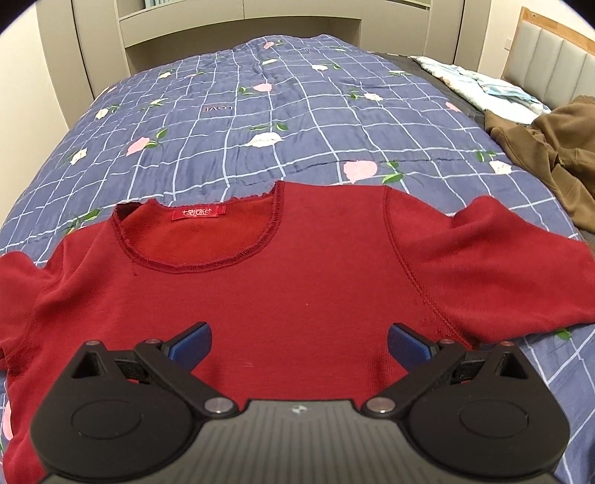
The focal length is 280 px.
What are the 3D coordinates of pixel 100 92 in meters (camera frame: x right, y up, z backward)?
(-1.184, 0.992, -1.091)

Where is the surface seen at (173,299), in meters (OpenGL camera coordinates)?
(-0.106, -0.034, -0.213)

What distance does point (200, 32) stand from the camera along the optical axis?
1.089m

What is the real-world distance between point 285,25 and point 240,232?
157.8 centimetres

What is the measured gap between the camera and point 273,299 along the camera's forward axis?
21.3 centimetres

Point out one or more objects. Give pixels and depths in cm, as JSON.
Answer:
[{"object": "blue checked floral quilt", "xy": [222, 130], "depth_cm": 41.2}]

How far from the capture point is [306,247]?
24.0cm

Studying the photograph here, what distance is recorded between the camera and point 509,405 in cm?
4.8

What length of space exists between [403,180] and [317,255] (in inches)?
6.33

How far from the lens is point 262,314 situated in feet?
0.676

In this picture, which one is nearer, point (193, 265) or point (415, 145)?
point (193, 265)

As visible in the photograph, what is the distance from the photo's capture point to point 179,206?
301mm

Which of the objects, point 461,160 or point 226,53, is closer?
point 461,160

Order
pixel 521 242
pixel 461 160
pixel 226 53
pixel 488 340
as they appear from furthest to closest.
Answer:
1. pixel 226 53
2. pixel 461 160
3. pixel 521 242
4. pixel 488 340

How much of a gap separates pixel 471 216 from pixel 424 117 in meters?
0.305

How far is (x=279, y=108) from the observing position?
1.473 ft

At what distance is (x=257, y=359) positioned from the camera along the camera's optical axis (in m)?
0.185

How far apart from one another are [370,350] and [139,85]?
3.144ft
